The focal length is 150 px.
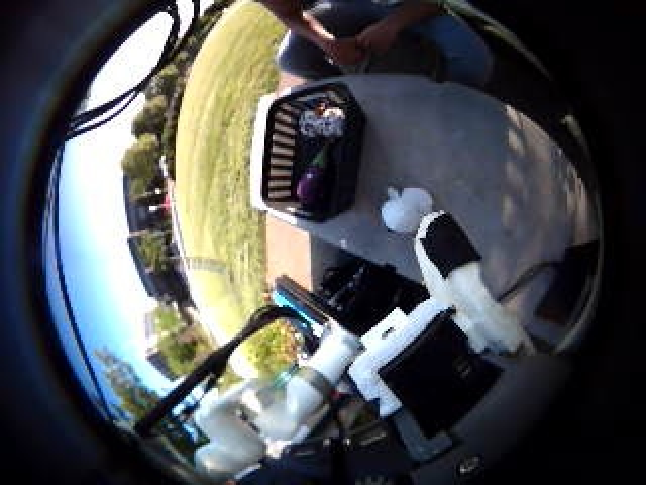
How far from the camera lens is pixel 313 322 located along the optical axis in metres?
0.452

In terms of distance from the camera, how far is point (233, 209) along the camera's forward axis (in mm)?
2088

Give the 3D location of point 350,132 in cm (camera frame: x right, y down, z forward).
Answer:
(6.6, -24.6, 30.5)

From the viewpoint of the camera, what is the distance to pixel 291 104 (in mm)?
379

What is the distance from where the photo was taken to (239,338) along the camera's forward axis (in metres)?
0.277

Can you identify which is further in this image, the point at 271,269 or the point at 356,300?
the point at 271,269

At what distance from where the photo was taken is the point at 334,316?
41.6cm

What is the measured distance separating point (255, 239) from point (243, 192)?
62.3 cm

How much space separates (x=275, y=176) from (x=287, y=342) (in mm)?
2094

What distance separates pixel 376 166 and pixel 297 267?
1348 millimetres

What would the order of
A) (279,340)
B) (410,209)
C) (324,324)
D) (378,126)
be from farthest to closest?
(279,340) → (324,324) → (378,126) → (410,209)

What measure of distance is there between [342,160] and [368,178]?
5.25 inches

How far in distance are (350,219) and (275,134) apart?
15.12 inches

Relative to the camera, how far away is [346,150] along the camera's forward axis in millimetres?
319

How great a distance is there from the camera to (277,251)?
1707mm

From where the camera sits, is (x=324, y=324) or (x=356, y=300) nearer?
(x=324, y=324)

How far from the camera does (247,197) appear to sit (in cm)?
175.3

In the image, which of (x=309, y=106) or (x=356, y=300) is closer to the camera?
(x=309, y=106)

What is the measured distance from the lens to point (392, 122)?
1.066 feet

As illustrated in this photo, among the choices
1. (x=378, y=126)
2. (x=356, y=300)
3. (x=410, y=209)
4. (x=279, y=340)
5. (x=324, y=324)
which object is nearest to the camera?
(x=410, y=209)

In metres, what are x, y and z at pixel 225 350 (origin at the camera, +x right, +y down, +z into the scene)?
(-0.211, 0.244, 0.249)

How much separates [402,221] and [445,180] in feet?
0.568

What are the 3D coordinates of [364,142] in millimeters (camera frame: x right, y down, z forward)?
(123, -279, 388)
